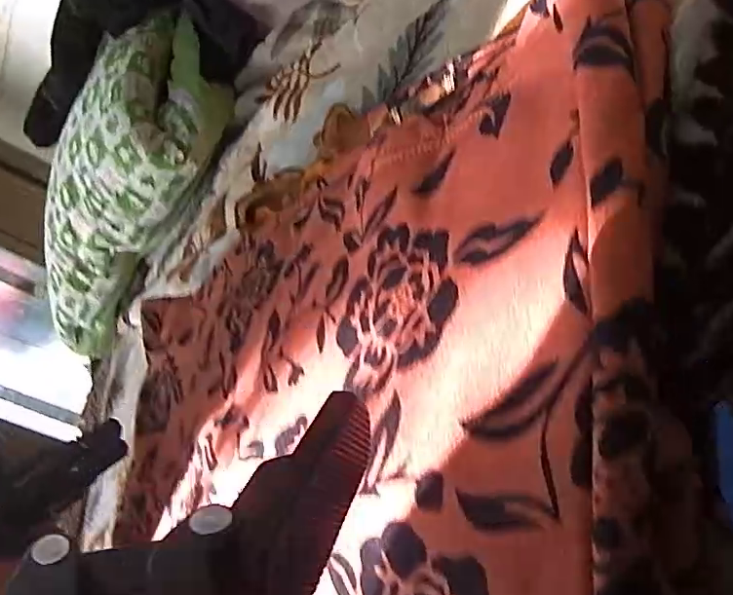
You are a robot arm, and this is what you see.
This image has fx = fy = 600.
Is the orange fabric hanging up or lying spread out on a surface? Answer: Lying spread out
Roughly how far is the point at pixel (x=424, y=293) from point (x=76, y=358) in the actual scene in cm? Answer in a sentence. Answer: The segment joining the point at pixel (x=424, y=293) and point (x=76, y=358) has a length of 129.3 centimeters.
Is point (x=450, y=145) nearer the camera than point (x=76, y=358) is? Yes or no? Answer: Yes.
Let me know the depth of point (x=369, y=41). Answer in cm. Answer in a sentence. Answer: Point (x=369, y=41) has a depth from the camera of 40.8 centimeters.
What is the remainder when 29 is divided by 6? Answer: 5
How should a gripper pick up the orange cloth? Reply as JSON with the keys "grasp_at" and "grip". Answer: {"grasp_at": "an edge or raised fold", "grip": "gentle pinch"}
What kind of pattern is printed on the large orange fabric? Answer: Dark flowers and leaves
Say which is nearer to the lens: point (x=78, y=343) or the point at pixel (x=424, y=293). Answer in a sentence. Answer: When point (x=78, y=343) and the point at pixel (x=424, y=293) are compared by distance to the camera, the closer is the point at pixel (x=424, y=293).
